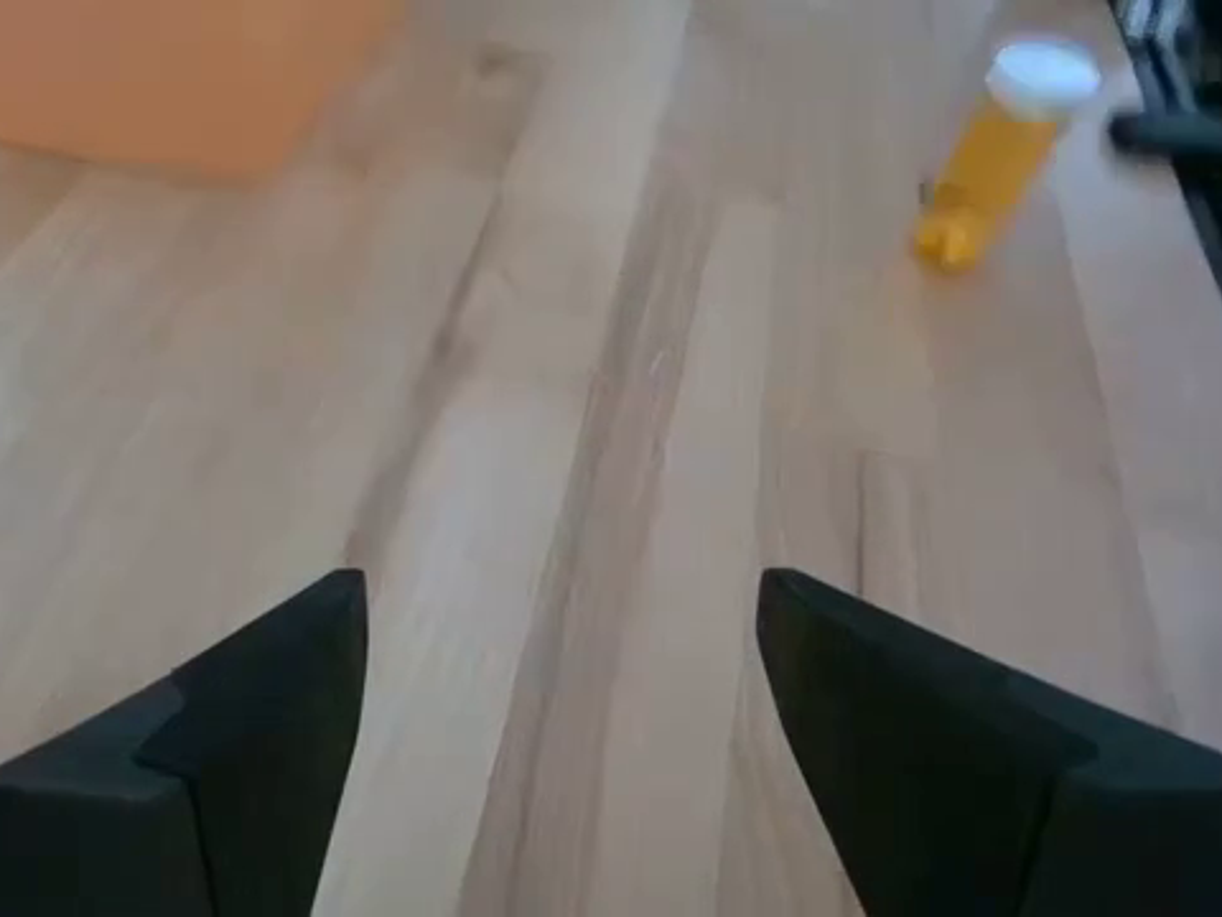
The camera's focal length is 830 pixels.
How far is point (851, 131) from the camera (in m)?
0.312
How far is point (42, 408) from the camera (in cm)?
22.0
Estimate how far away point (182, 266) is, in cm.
25.5
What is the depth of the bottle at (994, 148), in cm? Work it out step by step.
Real size ~ 2.4 cm
Opposite edges: (965, 128), (1034, 177)
Apparent size = sqrt((1034 - 965)**2 + (177 - 128)**2) = 85 px
Depth = focal length * real size / apparent size = 830 * 2.4 / 85 = 23.4 cm
